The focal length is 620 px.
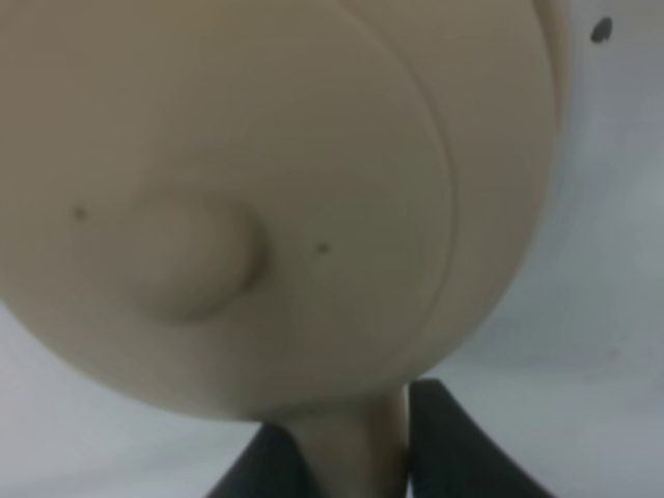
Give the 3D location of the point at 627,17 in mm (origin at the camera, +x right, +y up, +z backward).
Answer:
(57, 46, -122)

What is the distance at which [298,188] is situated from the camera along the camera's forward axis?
0.076 metres

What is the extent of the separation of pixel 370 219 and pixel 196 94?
0.025 m

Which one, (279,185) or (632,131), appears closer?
(279,185)

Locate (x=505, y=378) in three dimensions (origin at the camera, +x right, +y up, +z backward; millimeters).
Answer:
(44, -31, -156)

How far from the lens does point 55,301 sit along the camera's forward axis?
0.083 meters

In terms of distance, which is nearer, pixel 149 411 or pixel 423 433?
pixel 423 433

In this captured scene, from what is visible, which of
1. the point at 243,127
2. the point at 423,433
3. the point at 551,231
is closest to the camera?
the point at 243,127

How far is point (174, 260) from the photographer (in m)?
0.074

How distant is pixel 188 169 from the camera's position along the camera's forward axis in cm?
7.5

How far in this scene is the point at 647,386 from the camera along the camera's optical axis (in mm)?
156

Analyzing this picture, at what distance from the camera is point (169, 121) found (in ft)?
0.242

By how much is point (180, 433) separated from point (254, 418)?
8.4cm

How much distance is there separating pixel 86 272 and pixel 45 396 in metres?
0.098

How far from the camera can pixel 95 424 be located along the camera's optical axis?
165mm

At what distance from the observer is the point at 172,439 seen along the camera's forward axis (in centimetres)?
16.6

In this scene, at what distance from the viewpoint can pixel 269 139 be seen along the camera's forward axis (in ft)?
0.243

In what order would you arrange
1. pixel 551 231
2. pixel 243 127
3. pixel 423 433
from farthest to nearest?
pixel 551 231 > pixel 423 433 > pixel 243 127

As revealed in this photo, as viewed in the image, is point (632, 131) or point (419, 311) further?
point (632, 131)

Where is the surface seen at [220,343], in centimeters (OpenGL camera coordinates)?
(-1.4, -1.2, -8.2)

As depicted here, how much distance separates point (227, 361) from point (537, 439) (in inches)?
4.32
